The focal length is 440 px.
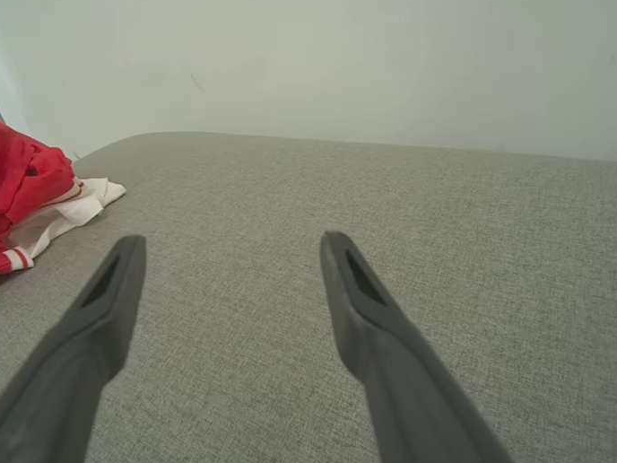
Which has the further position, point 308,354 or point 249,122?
point 249,122

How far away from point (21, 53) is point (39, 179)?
0.74 metres

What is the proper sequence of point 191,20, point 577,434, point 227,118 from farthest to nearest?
1. point 227,118
2. point 191,20
3. point 577,434

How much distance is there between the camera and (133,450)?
0.19 meters

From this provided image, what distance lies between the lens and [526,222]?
28.0cm

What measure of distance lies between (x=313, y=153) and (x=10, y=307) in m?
0.28

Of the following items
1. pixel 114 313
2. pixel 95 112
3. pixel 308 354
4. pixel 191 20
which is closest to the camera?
pixel 114 313

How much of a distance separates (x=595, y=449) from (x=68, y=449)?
18.0cm

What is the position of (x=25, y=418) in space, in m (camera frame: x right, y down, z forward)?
(-0.040, 0.027, 0.059)

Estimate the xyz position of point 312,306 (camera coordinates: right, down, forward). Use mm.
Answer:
(2, 39, 239)

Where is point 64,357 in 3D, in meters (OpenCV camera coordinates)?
(-0.041, 0.021, 0.070)

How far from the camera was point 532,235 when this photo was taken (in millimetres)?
268

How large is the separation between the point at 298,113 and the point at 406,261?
1.327ft

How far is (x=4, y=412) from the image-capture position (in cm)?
5.9

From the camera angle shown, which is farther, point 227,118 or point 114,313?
point 227,118

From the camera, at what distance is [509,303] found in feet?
0.75

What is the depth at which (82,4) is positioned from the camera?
0.69m

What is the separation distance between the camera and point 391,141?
57.3cm

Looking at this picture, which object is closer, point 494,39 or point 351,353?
point 351,353

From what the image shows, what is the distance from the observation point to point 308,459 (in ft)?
0.59

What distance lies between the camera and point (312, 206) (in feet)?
1.05

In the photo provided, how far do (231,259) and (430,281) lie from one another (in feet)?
0.39

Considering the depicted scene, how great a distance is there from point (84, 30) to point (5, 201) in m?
0.56
